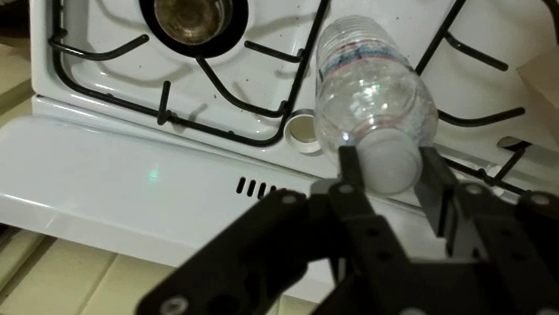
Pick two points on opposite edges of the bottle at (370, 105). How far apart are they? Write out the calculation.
True size ≈ 5.8 cm
Edge pixels: (320, 142), (415, 72)
Size in pixels = √((415 − 320)² + (142 − 72)²) = 118 px
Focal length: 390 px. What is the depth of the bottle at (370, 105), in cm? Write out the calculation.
Distance = focal length × true size ÷ size in pixels = 390 × 5.8 ÷ 118 = 19.2 cm
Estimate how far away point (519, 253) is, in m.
0.090
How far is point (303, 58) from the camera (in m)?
0.360
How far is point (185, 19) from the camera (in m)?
0.350
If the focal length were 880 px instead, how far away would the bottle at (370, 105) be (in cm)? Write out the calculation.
Distance = focal length × true size ÷ size in pixels = 880 × 5.8 ÷ 118 = 43.3 cm
